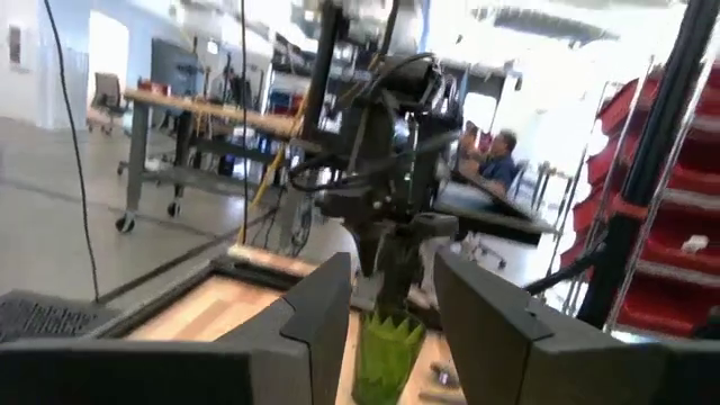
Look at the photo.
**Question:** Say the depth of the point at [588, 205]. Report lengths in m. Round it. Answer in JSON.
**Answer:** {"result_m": 2.4}

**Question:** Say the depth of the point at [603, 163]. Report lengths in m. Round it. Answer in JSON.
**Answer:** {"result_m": 2.4}

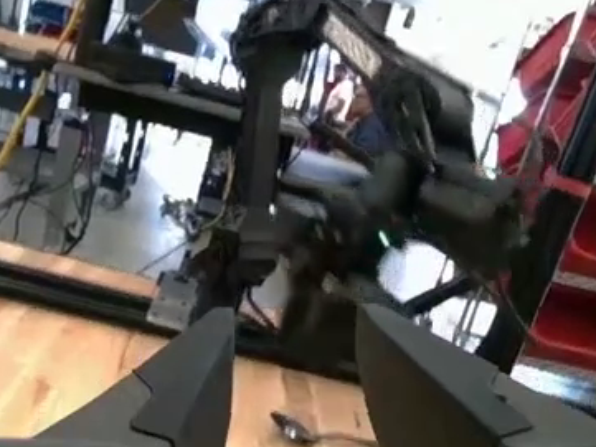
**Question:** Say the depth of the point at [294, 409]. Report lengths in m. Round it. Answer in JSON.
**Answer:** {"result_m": 0.6}

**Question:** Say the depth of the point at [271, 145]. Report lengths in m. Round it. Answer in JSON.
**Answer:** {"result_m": 0.6}

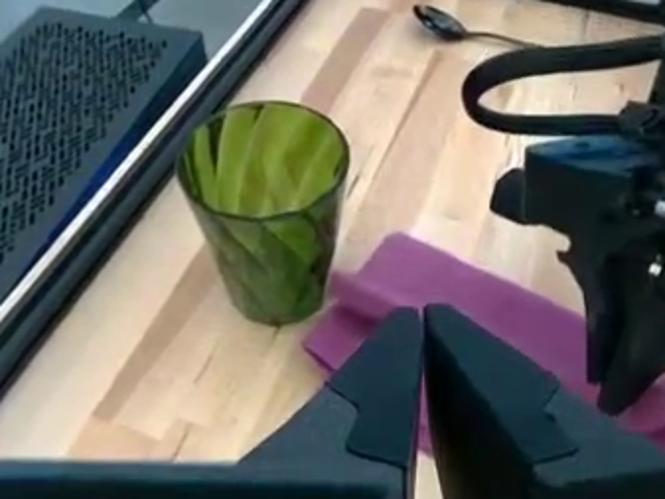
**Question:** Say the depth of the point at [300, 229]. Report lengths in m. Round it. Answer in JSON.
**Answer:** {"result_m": 0.3}

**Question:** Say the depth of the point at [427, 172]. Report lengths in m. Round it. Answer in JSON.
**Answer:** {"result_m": 0.5}

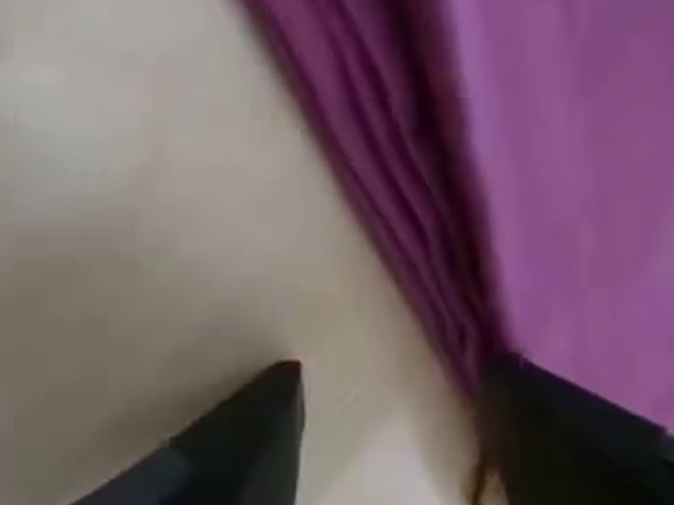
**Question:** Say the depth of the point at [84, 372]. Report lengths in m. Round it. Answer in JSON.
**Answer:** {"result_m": 0.1}

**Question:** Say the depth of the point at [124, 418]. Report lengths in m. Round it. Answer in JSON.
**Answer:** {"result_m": 0.1}

